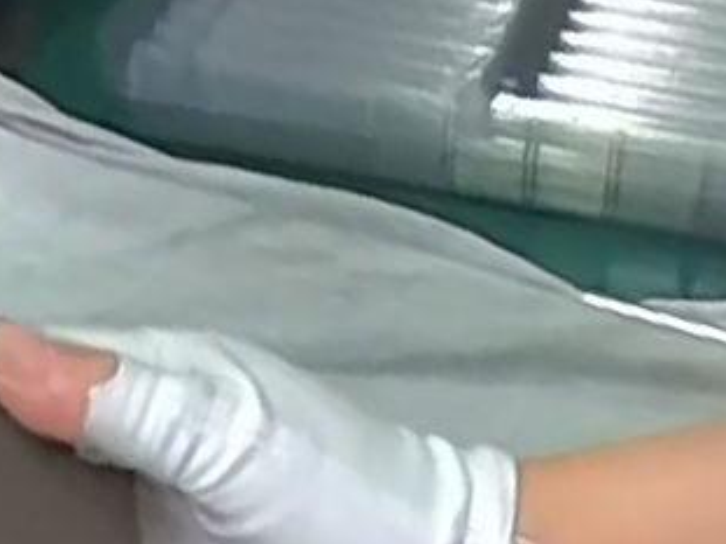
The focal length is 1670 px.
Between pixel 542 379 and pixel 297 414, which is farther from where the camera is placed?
pixel 542 379

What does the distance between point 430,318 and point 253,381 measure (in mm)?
152

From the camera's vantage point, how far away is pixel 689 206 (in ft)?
1.75

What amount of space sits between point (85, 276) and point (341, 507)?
21.2cm

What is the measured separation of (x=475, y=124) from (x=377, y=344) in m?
0.10

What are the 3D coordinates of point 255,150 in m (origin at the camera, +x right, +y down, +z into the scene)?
(-0.035, -0.040, 0.562)

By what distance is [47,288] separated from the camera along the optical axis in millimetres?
522

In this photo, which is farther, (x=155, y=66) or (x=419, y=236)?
(x=155, y=66)

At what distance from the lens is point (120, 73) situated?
1.897 feet

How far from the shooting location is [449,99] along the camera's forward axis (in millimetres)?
552

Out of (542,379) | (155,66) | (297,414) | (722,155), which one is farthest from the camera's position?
(155,66)

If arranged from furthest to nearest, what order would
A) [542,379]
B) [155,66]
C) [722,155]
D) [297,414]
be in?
1. [155,66]
2. [722,155]
3. [542,379]
4. [297,414]

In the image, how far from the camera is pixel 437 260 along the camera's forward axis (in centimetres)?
50.1

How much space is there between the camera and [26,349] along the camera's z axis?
1.057 ft

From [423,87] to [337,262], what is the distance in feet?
0.26

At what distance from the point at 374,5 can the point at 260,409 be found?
0.28 m

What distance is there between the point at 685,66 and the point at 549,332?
0.444 ft

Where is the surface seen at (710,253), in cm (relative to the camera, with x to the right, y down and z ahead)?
(11.4, -0.6, 54.0)

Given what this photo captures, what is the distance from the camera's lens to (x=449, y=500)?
0.35 metres

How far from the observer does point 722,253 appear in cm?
54.0

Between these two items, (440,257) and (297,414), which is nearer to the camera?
(297,414)

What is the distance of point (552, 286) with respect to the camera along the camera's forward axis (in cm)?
49.8

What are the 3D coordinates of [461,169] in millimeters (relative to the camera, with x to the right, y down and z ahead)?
(33, -34, 553)
